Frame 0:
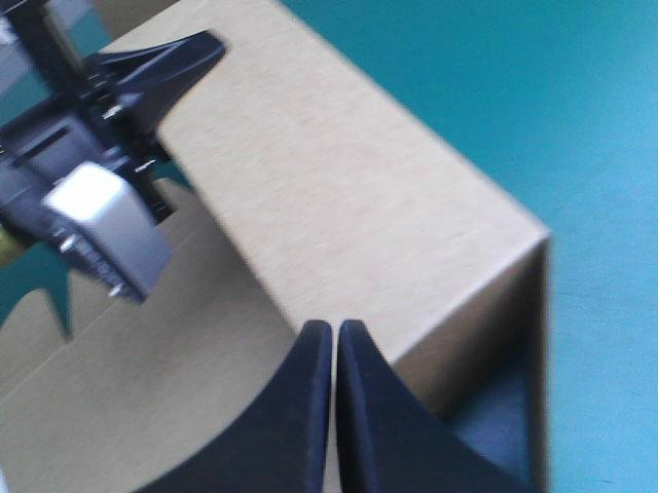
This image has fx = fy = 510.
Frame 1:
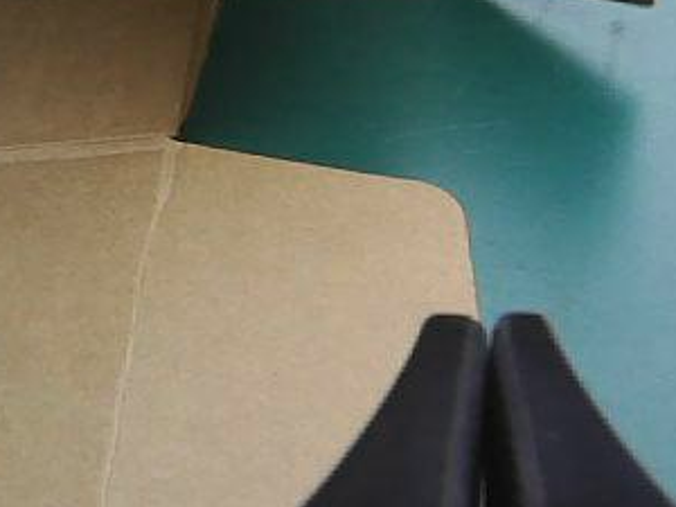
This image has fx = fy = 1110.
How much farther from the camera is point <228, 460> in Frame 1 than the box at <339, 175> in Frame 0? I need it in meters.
0.060 m
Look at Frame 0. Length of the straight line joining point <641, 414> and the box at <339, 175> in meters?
Roughly 0.243 m
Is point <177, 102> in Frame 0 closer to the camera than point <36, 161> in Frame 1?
Yes
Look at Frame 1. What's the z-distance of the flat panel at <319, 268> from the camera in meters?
Roughly 0.345 m
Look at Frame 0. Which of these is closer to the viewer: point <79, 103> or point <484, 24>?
Point <79, 103>
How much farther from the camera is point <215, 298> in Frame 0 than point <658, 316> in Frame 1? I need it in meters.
0.123 m
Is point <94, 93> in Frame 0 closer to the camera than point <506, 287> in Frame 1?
Yes
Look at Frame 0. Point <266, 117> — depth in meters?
Roughly 0.270 m
